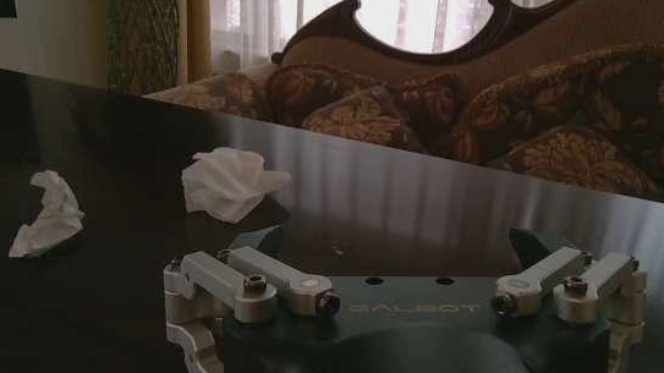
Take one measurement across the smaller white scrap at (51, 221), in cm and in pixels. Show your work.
True size ≈ 6.2 cm
Edges: (41, 255), (64, 179)
Apparent size = √((64 - 41)² + (255 - 179)²) = 79 px
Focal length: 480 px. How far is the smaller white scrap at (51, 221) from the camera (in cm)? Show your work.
Distance = focal length · true size / apparent size = 480 · 6.2 / 79 = 37.7 cm
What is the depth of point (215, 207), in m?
0.41
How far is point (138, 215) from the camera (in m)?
0.40
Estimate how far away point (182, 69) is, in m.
2.62
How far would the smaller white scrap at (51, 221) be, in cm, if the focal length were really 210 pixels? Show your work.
Distance = focal length · true size / apparent size = 210 · 6.2 / 79 = 16.5 cm
